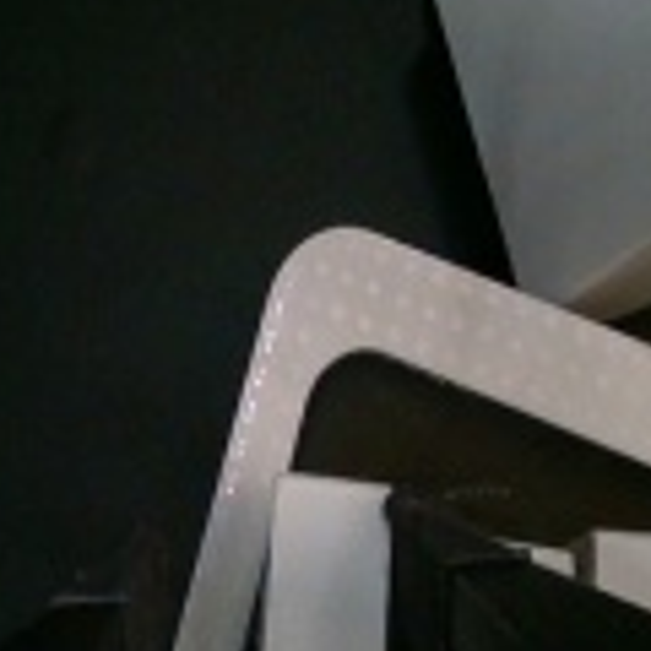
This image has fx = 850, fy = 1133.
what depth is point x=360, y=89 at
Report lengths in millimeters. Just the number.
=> 237
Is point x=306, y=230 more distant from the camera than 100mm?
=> Yes.
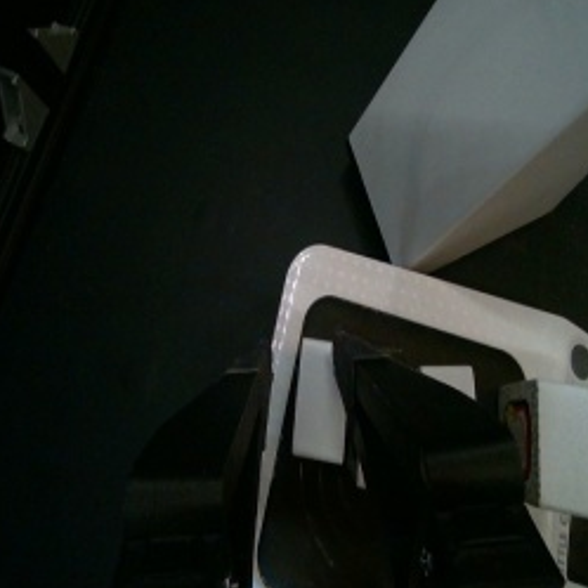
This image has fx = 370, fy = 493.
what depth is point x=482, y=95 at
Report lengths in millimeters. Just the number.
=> 151
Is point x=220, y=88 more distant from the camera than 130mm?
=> Yes.
